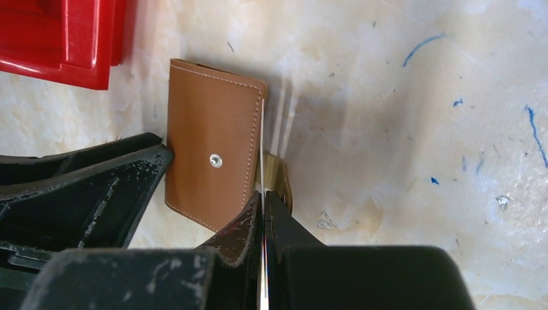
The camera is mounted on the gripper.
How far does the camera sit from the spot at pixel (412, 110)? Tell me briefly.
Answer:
The range from the camera to the spot at pixel (412, 110) is 12.5 cm.
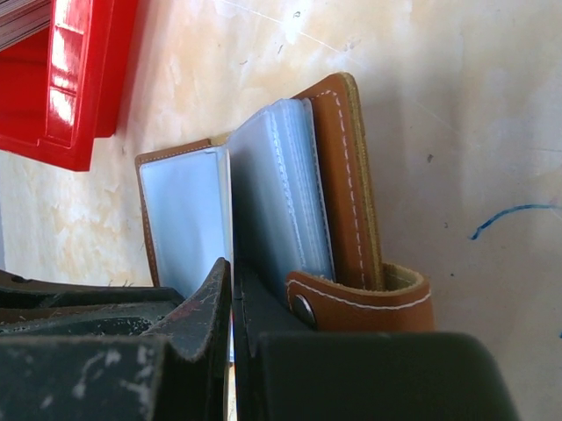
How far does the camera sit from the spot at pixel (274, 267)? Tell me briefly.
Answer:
The range from the camera to the spot at pixel (274, 267) is 11.0 cm.
